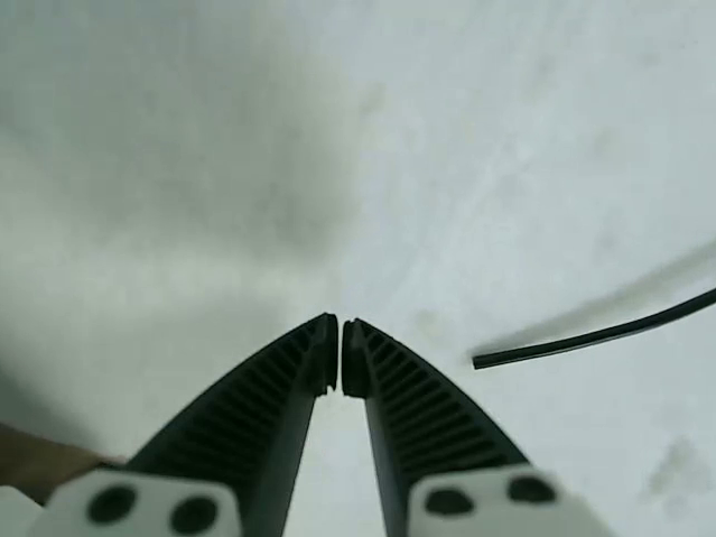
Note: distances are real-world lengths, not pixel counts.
The direct distance between point (57,404) and point (331,211) works out to 9.9 cm.
The z-distance from the camera to point (622,501) is 19.3 cm.
Between point (57,404) and point (613,469), the greater distance from the camera belongs to point (613,469).
Of point (234,21) and point (648,314), nearest the camera position is point (234,21).
